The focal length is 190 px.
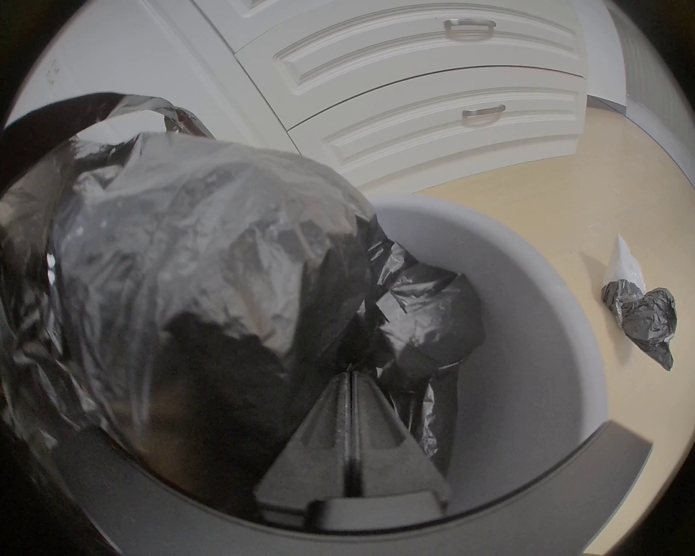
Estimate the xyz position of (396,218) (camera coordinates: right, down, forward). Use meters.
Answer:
(0.028, -0.035, 0.103)

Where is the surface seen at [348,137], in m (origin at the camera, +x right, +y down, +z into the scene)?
(0.003, -0.284, 0.320)

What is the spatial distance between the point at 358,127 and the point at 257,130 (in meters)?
0.200

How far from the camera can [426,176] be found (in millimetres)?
402

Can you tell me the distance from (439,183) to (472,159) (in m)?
0.103

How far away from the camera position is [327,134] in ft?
1.018

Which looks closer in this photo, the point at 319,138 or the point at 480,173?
the point at 319,138

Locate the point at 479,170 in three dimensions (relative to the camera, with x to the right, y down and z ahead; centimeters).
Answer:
(34.2, -28.2, 37.9)

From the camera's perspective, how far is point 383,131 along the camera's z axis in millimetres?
311

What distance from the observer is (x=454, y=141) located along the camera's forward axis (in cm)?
32.1

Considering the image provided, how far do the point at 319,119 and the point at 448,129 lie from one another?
26.9 cm

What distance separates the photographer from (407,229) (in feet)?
0.338

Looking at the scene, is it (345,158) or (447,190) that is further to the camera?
(447,190)

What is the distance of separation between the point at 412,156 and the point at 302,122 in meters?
0.241

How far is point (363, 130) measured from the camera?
308 mm

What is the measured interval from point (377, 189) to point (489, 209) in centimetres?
26.2

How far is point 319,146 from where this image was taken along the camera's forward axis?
1.084ft

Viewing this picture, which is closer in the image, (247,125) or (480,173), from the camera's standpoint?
(247,125)

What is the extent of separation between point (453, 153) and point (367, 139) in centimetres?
20.4

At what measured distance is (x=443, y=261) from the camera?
0.099 m

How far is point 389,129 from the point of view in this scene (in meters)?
0.308
